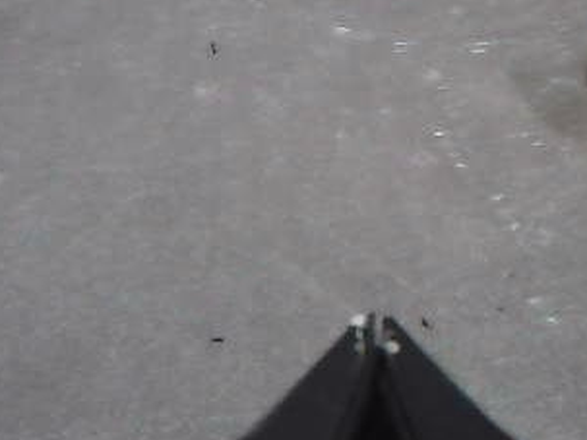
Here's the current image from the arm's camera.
* **3D distance between pixel x=198, y=119 and pixel x=214, y=400:** 190 mm
* **point-to-point distance pixel x=101, y=167–pixel x=126, y=82:** 86 mm
* **depth at pixel x=101, y=167:** 412 mm
* **depth at pixel x=126, y=82:** 481 mm
* **pixel x=419, y=241 depth from viewpoint:** 349 mm
